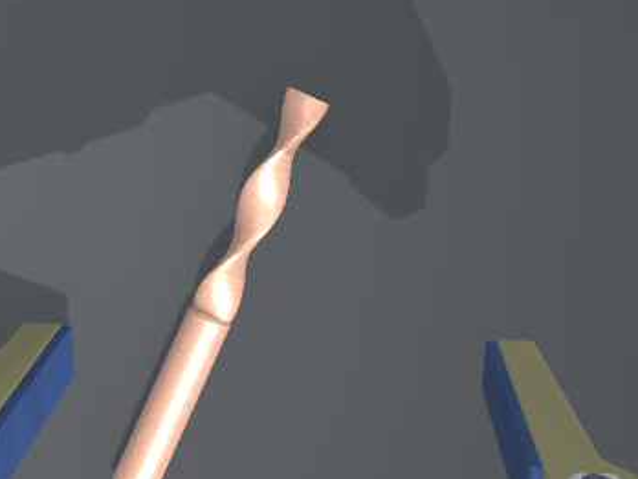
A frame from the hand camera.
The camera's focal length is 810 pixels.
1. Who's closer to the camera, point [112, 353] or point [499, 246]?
That would be point [112, 353].
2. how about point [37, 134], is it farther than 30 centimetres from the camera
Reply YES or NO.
NO.
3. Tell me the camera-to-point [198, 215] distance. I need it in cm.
Around 16.9 centimetres.
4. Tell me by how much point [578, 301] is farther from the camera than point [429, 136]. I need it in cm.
About 5.0 centimetres.
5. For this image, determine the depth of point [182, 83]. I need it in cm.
15.8 centimetres.
